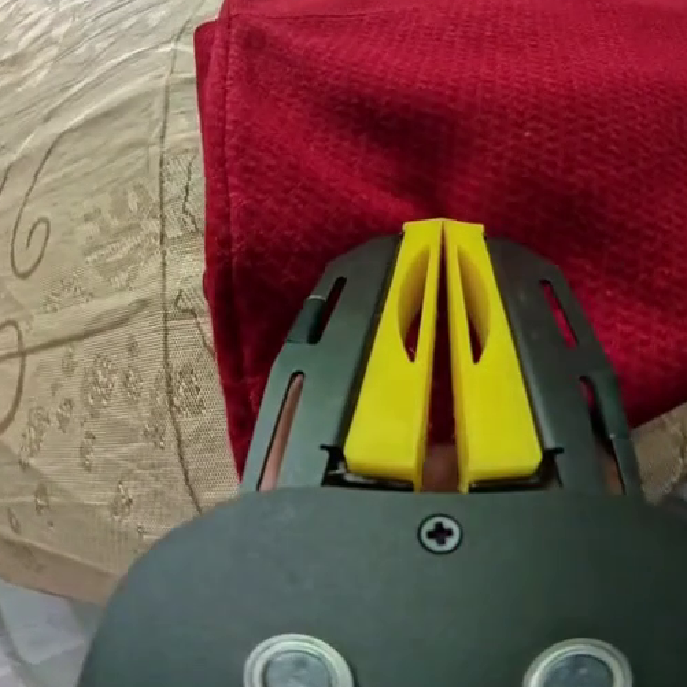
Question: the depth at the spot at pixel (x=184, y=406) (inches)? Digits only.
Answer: 7.9

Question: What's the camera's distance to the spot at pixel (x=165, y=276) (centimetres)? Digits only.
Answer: 21.9

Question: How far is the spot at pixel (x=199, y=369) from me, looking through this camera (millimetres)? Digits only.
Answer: 204

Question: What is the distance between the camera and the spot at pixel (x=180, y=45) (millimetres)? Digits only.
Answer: 261

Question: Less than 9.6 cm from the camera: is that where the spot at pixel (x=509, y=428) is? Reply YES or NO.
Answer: YES

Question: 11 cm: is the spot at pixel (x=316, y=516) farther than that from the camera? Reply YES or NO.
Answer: NO

